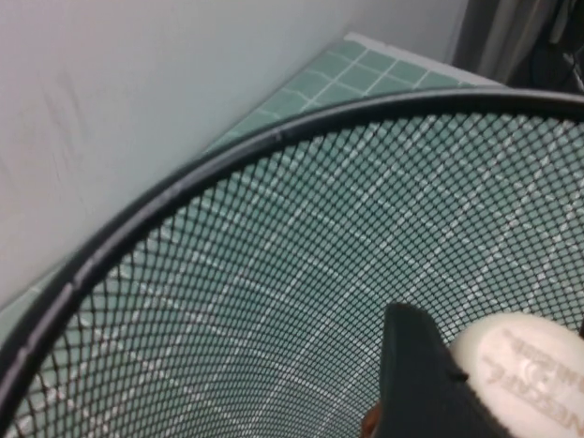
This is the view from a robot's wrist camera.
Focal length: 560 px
From where the picture was taken, point (419, 389) is about 2.9 in away.
From where the picture was taken, point (340, 83) is about 23.7 in away.
From where the picture was taken, point (216, 33) is about 18.1 in away.
From where the picture was taken, point (241, 49) is about 19.7 in away.
From where the picture was taken, point (59, 97) is about 13.8 in away.
From where the picture was taken, point (21, 146) is about 13.6 in away.
Measured from the camera, point (314, 34) is 23.8 in away.
